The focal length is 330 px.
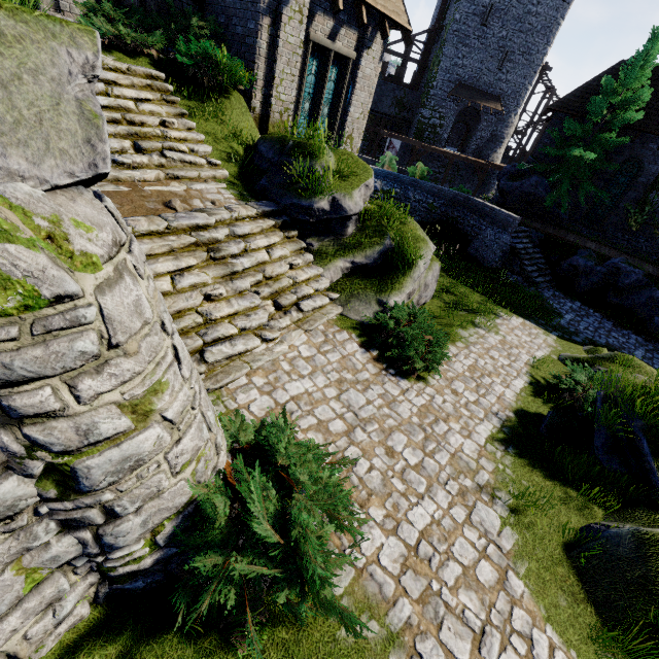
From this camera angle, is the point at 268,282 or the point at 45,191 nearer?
the point at 45,191

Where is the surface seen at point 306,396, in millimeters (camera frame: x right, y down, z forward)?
(-412, 1199, 5859)

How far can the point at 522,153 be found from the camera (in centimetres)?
4012

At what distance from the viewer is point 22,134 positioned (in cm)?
165

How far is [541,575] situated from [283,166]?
9.55m

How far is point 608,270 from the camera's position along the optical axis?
16406mm

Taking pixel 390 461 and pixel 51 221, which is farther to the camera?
pixel 390 461

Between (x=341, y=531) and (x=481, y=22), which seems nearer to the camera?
(x=341, y=531)

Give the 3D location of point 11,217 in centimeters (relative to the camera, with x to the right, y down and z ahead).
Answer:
(-154, -54, 159)

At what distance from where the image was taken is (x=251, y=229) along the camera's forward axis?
7.31 m

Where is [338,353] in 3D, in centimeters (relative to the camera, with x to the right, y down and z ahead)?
(19, 52, 707)

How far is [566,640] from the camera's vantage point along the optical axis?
3.96 meters

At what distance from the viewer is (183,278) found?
5.73 meters

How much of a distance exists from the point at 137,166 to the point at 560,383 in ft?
37.9

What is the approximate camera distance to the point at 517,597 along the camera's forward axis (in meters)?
4.16

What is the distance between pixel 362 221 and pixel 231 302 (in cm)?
474

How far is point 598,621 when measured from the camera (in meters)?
4.16

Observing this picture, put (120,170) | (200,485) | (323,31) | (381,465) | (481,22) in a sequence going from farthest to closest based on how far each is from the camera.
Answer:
(481,22) > (323,31) > (120,170) > (381,465) > (200,485)

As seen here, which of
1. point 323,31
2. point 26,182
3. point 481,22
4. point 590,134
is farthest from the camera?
point 481,22

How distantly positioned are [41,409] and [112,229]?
3.75 ft

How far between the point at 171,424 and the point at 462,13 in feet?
137

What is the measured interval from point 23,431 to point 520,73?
44.5m

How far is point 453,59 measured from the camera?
31.4 meters
